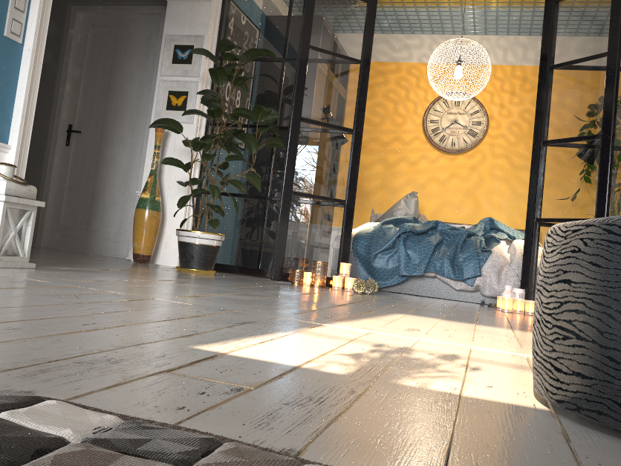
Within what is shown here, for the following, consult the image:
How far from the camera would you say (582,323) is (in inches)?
42.5

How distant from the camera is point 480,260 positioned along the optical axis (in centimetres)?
520

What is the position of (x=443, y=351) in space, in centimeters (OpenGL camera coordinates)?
(37, -33, -186)

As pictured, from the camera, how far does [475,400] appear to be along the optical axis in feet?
3.98

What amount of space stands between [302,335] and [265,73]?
390 cm

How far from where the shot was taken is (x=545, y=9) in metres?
4.83

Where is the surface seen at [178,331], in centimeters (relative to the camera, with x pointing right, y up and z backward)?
(-32, -24, -160)

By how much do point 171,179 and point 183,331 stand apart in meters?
3.89

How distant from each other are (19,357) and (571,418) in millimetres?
928

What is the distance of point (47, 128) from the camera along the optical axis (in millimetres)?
5985

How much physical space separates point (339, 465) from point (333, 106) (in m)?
4.42

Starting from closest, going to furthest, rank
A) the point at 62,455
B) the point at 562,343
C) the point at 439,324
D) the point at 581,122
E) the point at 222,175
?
the point at 62,455, the point at 562,343, the point at 439,324, the point at 581,122, the point at 222,175

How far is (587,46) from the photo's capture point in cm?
449

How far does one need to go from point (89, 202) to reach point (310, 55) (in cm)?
254

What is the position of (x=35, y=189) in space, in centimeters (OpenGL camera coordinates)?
(-132, 21, -309)

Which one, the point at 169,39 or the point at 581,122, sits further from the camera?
the point at 169,39

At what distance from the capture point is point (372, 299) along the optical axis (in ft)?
13.6

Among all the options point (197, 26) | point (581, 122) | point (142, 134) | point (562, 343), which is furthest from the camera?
point (142, 134)

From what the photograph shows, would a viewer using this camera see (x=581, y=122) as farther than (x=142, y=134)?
No

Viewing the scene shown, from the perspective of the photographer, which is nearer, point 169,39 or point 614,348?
point 614,348

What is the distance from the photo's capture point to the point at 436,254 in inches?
211

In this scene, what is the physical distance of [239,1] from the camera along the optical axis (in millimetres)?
5468

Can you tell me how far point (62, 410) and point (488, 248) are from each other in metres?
5.00
